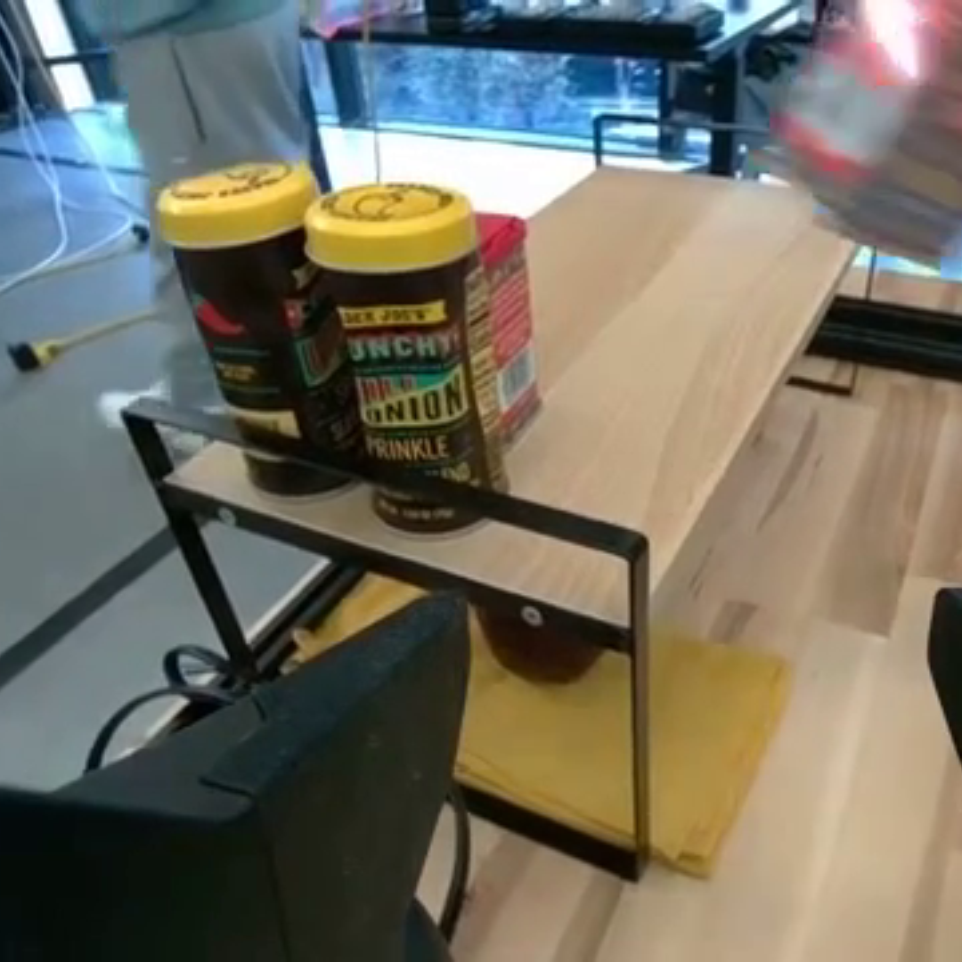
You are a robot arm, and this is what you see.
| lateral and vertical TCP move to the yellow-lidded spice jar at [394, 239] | Left by 2.7 inches, up by 1.6 inches |
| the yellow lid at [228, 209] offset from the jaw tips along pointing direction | 6.7 inches |
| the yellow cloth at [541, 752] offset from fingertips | Left by 1.6 inches, down by 7.5 inches, forward by 9.2 inches |
